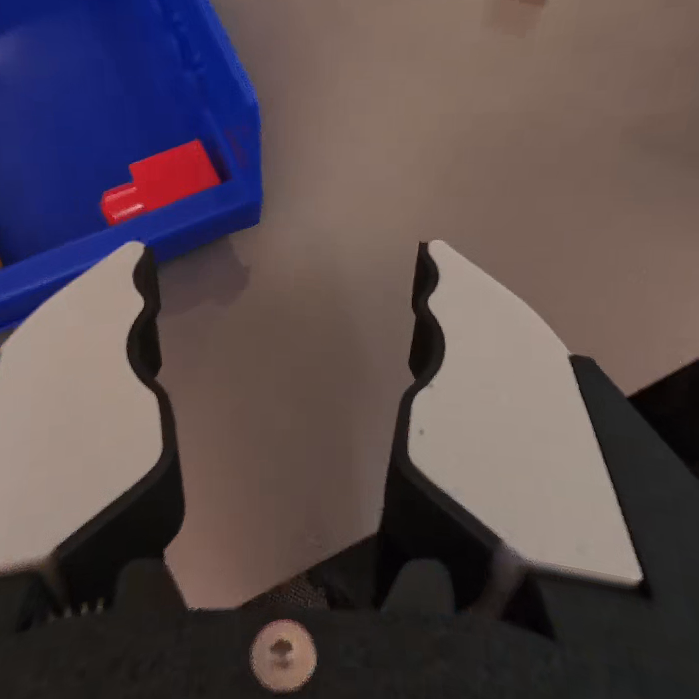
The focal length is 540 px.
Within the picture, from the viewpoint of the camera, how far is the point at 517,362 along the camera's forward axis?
0.093 meters

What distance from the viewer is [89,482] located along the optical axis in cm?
6.8

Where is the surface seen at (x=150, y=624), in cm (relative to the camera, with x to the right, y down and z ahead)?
(-1.9, 2.6, 5.3)

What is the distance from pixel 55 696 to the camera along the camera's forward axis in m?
0.048

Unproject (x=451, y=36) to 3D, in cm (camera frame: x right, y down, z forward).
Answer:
(6.3, -19.9, 32.2)

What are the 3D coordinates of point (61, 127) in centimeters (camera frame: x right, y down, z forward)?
(-16.2, -12.6, 27.0)

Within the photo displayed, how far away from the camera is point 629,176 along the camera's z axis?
323 millimetres

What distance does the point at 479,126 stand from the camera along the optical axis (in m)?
0.313

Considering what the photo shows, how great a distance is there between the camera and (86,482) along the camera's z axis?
0.223 ft

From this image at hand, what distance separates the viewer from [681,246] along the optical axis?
0.319 metres

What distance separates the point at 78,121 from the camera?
27.2cm

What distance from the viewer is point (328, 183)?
29.3 cm
